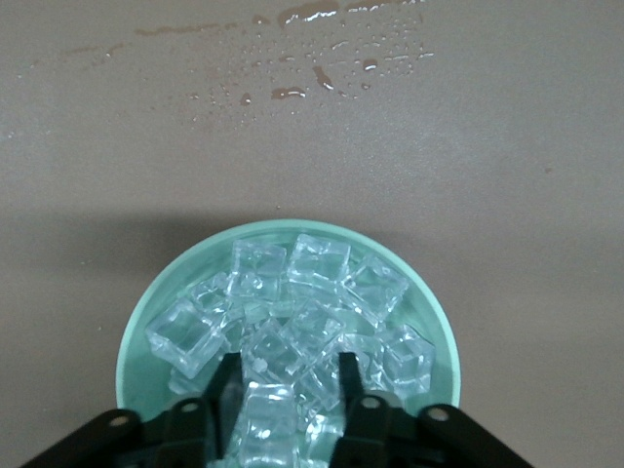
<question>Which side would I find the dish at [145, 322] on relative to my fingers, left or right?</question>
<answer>left</answer>
